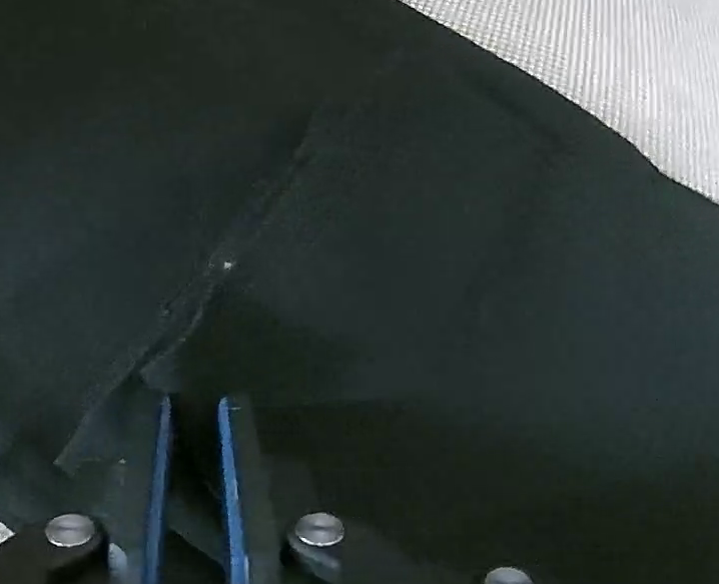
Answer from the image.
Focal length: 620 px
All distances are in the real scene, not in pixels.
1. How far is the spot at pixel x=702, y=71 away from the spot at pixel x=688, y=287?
approx. 125 millimeters
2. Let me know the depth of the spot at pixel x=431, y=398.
approx. 141 millimeters
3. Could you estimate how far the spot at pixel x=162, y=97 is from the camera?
approx. 174 millimeters
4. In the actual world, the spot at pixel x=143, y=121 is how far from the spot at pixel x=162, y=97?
approx. 11 millimeters
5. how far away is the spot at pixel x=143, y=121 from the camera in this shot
approx. 169 millimeters
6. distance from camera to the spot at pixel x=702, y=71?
approx. 228 millimeters
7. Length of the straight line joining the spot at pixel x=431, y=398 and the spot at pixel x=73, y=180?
approx. 114 millimeters
